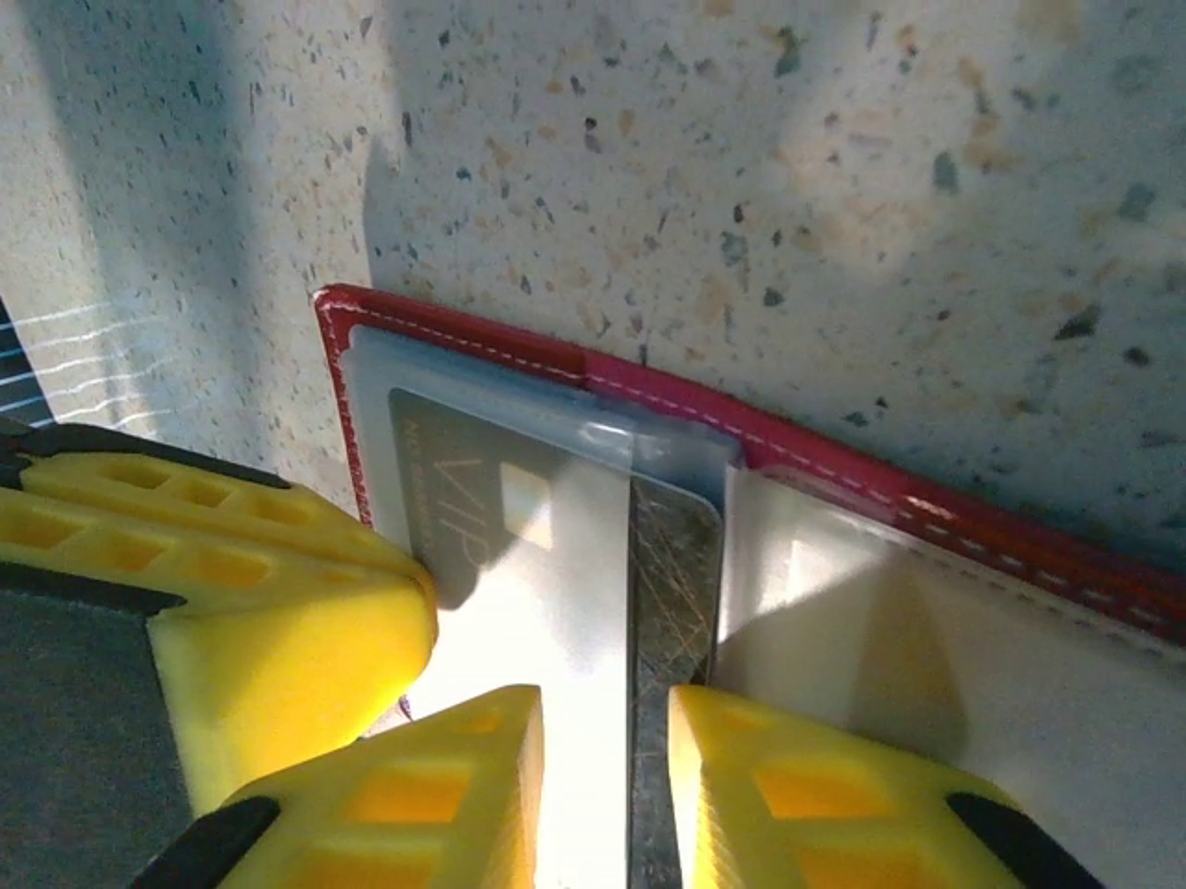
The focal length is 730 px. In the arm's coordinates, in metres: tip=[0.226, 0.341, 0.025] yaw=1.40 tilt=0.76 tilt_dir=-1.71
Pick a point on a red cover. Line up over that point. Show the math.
Red cover: pixel (1142, 597)
Where the gripper would land: (635, 696)
Offset right in the image ≈ 0.045 m
Offset up in the image ≈ 0.036 m
Image right, in the arm's axes = (cos(yaw), sin(yaw)) = (cos(1.40), sin(1.40)) = (0.170, 0.985)
Image up, in the arm's axes = (-sin(yaw), cos(yaw)) = (-0.985, 0.170)
Move = offset right * image right + offset up * image up = 0.045 * (0.170, 0.985) + 0.036 * (-0.985, 0.170) = (-0.028, 0.050) m
Goal = tip + move = (0.226, 0.341) + (-0.028, 0.050) = (0.198, 0.391) m
Length of the move = sqrt((-0.028)^2 + 0.050^2) = 0.057 m
Lined up before the move (within 0.02 m)? 0.057 >= 0.02, so no
